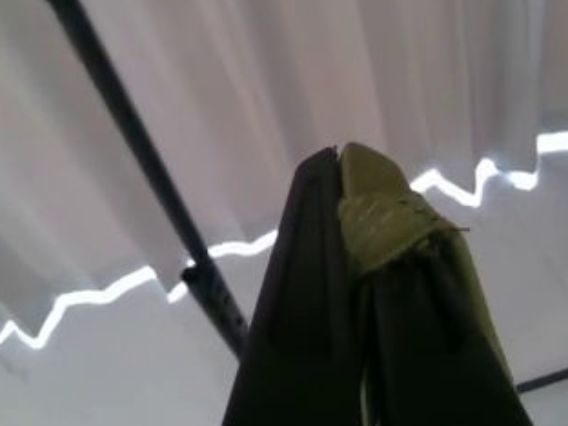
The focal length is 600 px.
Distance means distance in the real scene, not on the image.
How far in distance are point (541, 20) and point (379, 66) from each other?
0.346m

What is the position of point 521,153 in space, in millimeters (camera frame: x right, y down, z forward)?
(604, -150, 1479)

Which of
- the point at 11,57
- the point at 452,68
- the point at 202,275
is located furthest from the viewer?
the point at 452,68

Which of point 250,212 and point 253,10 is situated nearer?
point 253,10

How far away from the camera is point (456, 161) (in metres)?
1.487

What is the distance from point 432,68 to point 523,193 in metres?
0.420

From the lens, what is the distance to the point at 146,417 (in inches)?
53.02

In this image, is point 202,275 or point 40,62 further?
point 40,62

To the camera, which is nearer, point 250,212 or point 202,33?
point 202,33

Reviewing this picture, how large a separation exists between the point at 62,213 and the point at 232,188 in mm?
400

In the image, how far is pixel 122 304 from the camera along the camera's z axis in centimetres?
154.6

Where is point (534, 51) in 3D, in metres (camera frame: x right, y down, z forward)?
(0.547, -0.352, 1.259)

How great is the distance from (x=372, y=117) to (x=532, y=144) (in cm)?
42.4

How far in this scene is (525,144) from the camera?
1.454 metres

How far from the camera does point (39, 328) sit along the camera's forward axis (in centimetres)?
154.9

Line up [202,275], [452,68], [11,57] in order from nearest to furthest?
[202,275] < [11,57] < [452,68]

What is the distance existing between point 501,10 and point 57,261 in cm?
119.5

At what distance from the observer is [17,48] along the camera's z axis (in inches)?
40.91

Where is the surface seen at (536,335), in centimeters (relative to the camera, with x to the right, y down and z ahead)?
(53.8, 26.2, 125.6)

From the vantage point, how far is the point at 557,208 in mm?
1418

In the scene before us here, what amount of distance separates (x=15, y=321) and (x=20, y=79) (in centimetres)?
71.8

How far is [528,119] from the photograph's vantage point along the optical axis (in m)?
1.401

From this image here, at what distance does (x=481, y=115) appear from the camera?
4.582ft
